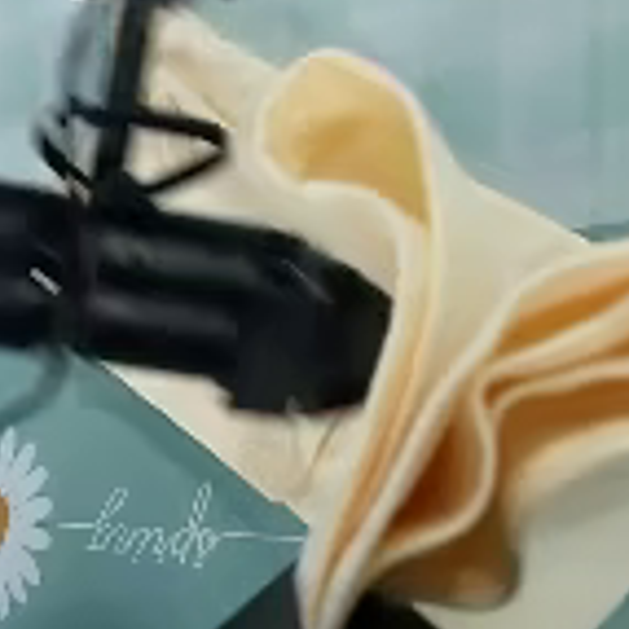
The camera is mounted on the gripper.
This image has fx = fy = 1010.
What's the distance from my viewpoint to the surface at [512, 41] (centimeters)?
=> 44.1 centimeters.
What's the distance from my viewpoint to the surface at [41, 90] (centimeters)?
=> 63.7 centimeters.
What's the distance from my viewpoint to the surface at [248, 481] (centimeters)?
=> 50.3 centimeters.
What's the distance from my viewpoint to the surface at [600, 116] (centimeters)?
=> 41.1 centimeters.
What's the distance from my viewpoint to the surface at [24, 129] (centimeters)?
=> 64.3 centimeters.
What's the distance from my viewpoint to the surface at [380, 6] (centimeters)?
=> 48.5 centimeters.
